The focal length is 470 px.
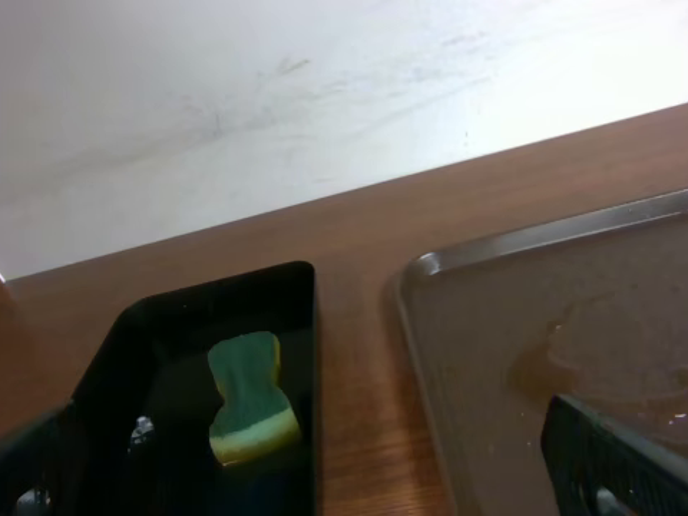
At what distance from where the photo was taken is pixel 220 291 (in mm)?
399

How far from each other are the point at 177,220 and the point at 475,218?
0.39 m

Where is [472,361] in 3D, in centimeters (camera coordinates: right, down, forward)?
(8.6, 7.0, 31.8)

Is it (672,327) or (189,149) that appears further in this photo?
(189,149)

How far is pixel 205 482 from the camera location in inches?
11.32

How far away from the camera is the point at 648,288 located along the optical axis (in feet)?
1.10

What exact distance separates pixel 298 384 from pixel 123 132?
414mm

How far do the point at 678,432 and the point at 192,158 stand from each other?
1.783ft

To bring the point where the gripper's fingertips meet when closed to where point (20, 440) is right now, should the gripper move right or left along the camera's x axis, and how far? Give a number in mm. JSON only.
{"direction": "left", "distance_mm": 47}

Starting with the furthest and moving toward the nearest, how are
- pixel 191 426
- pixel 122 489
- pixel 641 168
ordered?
pixel 641 168 > pixel 191 426 > pixel 122 489

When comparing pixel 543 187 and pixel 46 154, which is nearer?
pixel 543 187

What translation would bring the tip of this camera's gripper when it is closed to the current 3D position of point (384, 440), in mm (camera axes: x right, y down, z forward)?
(31, 78, 190)

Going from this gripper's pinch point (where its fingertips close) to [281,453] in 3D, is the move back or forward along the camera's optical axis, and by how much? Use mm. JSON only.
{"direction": "forward", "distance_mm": 197}

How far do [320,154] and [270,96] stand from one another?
0.09 m

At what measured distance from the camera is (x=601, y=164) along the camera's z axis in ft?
1.66

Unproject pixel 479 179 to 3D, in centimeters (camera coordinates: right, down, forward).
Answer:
(15.5, -9.0, 54.6)

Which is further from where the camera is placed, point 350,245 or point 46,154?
point 46,154

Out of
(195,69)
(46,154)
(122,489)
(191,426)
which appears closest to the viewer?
(122,489)

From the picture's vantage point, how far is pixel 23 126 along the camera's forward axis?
55.7 centimetres

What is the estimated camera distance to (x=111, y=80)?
1.754 feet

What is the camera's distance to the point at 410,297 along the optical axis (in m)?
0.39

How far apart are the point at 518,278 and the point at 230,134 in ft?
1.25

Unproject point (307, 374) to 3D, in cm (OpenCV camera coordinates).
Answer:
(-2.8, 8.7, 34.6)

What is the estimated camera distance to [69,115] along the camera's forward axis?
552 millimetres

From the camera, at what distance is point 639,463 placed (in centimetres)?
7.0

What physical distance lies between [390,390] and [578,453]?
0.783ft

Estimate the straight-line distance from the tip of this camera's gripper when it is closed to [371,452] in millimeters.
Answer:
204
